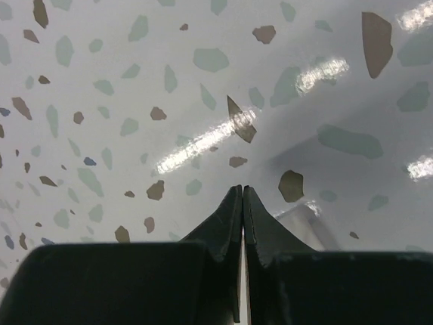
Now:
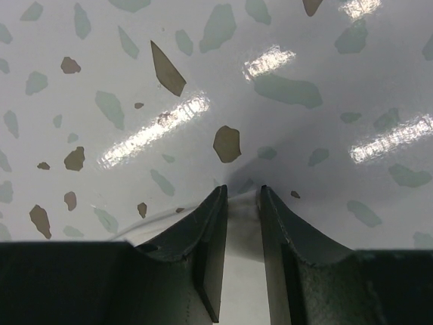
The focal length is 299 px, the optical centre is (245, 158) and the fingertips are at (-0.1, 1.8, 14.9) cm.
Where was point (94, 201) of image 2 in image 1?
[169, 226]
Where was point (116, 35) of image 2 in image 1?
[198, 91]
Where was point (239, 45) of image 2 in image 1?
[305, 102]
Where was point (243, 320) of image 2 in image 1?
out of view
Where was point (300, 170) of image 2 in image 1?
[359, 213]
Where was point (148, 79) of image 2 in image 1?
[223, 127]
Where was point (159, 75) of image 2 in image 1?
[233, 124]
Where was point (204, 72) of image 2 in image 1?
[273, 124]
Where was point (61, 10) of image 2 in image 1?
[154, 70]
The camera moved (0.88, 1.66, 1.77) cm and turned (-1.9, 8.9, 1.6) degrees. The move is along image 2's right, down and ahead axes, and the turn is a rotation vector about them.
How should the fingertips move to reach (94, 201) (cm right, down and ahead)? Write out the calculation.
In image 1: (169, 226)
Lens distortion: small
Without the rotation = (169, 226) rotated by (1.9, -8.9, -1.6) degrees = (120, 222)
Shift in x = 120 − 94 = 26 px
Pixels from centre = 120 − 245 = -125 px
Depth = (focal length × move right − pixels from centre × move ahead) / shift = (299 × 0.88 − (-125) × 1.77) / 26 = (263.12 − (-221.25)) / 26 = 484.37 / 26 = 18.6 cm
Right of the camera = (x − centre x) × depth / focal length = (94 − 245) × 18.6 / 299 = -9.4 cm
Down from the camera = (y − centre y) × depth / focal length = (201 − 158) × 18.6 / 299 = 2.7 cm
Offset = (right, down, depth) − fingertips = (-9.4, 2.7, 18.6) − (-0.1, 1.8, 14.9) = (-9.3, 0.9, 3.7) cm
Between the fingers? no
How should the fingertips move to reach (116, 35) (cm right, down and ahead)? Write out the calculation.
In image 1: (198, 91)
Lens distortion: small
Without the rotation = (198, 91) rotated by (1.9, -8.9, -1.6) degrees = (146, 80)
Shift in y = 80 − 35 = 45 px
Pixels from centre = 80 − 158 = -78 px
Depth = (focal length × move down − pixels from centre × move ahead) / shift = (299 × 1.66 − (-78) × 1.77) / 45 = (496.34 − (-138.06)) / 45 = 634.4 / 45 = 14.1 cm
Right of the camera = (x − centre x) × depth / focal length = (116 − 245) × 14.1 / 299 = -6.1 cm
Down from the camera = (y − centre y) × depth / focal length = (35 − 158) × 14.1 / 299 = -5.8 cm
Offset = (right, down, depth) − fingertips = (-6.1, -5.8, 14.1) − (-0.1, 1.8, 14.9) = (-6.0, -7.6, -0.8) cm
Between the fingers? no
